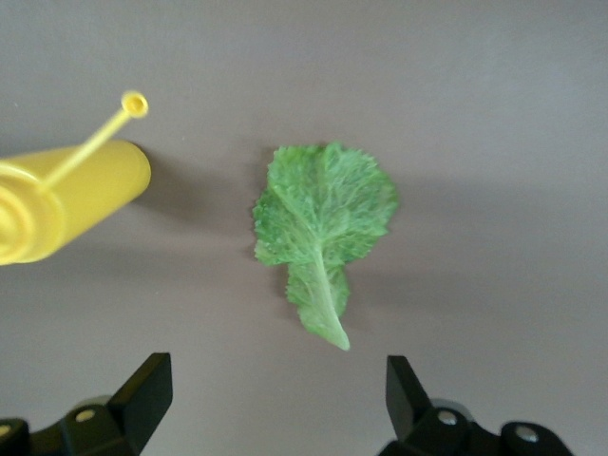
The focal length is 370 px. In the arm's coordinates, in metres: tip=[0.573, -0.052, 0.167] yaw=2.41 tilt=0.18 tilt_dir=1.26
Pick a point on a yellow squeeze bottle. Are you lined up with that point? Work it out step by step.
Yellow squeeze bottle: at (58, 192)
Going straight down, the gripper lands at: (277, 251)
Gap right in the image ≈ -0.099 m
Gap up in the image ≈ 0.074 m
Image right, in the arm's axes = (cos(yaw), sin(yaw)) = (cos(2.41), sin(2.41)) = (-0.744, 0.668)
Image up, in the arm's axes = (-sin(yaw), cos(yaw)) = (-0.668, -0.744)
Move = gap right × image right + gap up × image up = -0.099 × (-0.744, 0.668) + 0.074 × (-0.668, -0.744) = (0.024, -0.121) m
New position = tip + move = (0.573, -0.052) + (0.024, -0.121) = (0.597, -0.173) m
Length of the move = √(0.024² + (-0.121)²) = 0.123 m
Lined up (within 0.02 m)? 0.123 ≥ 0.02, so no
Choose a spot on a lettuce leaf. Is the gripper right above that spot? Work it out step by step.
Lettuce leaf: at (328, 203)
Going straight down, the gripper lands at: (277, 251)
Gap right in the image ≈ 0.041 m
Gap up in the image ≈ 0.041 m
Image right, in the arm's axes = (cos(yaw), sin(yaw)) = (cos(2.41), sin(2.41)) = (-0.744, 0.668)
Image up, in the arm's axes = (-sin(yaw), cos(yaw)) = (-0.668, -0.744)
Move = gap right × image right + gap up × image up = 0.041 × (-0.744, 0.668) + 0.041 × (-0.668, -0.744) = (-0.058, -0.003) m
New position = tip + move = (0.573, -0.052) + (-0.058, -0.003) = (0.515, -0.055) m
Length of the move = √((-0.058)² + (-0.003)²) = 0.058 m
Lined up (within 0.02 m)? 0.058 ≥ 0.02, so no
